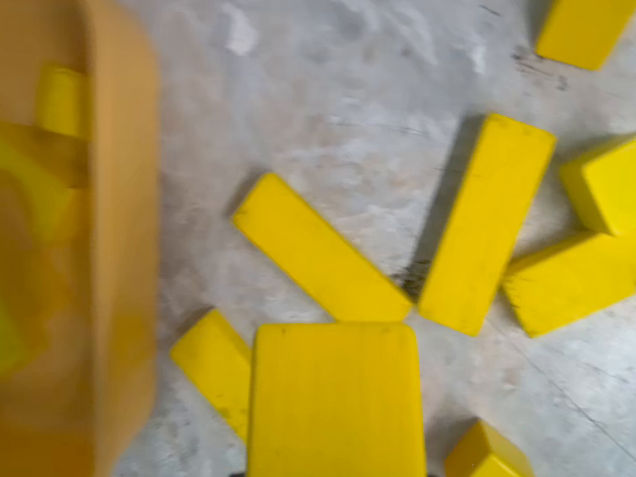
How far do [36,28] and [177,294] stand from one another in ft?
0.479

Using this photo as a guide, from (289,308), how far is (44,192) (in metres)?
0.126

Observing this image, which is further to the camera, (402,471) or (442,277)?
(442,277)

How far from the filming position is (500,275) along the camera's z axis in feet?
0.661

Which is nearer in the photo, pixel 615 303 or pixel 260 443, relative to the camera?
pixel 260 443

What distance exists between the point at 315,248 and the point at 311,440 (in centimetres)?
14.3

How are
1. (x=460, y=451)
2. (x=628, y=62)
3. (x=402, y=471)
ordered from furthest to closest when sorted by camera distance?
(x=460, y=451) > (x=628, y=62) > (x=402, y=471)

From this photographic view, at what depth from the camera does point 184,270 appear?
242 millimetres

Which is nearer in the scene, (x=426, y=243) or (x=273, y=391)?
(x=273, y=391)

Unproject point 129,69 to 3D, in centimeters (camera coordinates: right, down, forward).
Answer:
(-7.7, -6.5, 18.7)

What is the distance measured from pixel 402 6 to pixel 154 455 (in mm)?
255

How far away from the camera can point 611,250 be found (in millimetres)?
192

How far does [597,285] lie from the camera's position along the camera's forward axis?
19.5 cm

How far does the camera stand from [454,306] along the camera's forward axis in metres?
0.206

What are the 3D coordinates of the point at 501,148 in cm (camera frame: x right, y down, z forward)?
(7.9, -3.6, 19.3)

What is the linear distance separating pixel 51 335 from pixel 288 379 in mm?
235

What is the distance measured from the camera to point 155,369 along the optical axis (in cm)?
25.2

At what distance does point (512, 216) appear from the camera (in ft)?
0.646

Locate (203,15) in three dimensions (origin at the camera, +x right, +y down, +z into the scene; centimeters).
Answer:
(-5.6, -10.2, 22.2)

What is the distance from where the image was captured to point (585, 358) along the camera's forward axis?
8.40 inches

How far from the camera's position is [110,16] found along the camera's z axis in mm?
172

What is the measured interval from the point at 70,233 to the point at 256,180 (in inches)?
3.74

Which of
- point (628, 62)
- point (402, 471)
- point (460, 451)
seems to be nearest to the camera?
point (402, 471)
